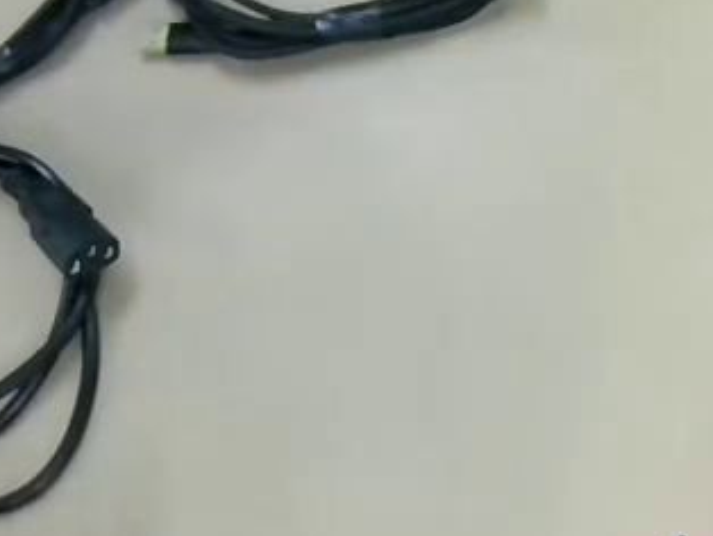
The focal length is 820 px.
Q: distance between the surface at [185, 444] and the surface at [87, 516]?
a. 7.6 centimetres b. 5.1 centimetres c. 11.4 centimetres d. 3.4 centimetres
b
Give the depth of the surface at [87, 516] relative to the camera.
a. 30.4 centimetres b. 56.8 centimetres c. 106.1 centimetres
a
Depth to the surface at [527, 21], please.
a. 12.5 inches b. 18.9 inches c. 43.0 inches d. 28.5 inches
a
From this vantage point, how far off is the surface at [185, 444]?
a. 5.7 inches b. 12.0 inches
b
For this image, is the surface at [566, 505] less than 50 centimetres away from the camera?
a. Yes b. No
a
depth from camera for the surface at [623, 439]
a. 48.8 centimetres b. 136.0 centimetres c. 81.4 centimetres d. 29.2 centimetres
d
